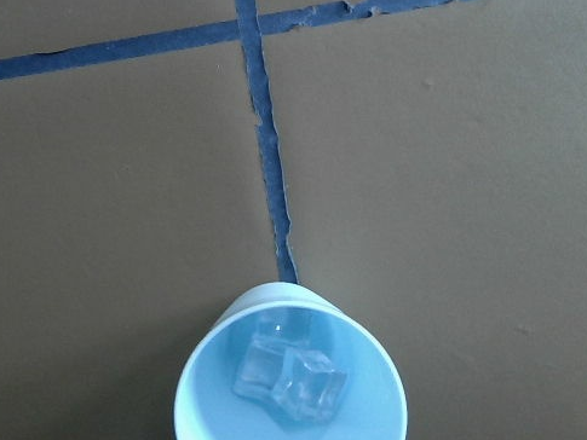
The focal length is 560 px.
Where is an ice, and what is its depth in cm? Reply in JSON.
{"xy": [309, 386], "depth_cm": 25.8}
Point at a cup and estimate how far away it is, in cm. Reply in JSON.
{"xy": [223, 426], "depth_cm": 22.9}
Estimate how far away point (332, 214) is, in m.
0.268
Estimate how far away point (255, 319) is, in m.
0.265
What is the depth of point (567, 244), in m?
0.265
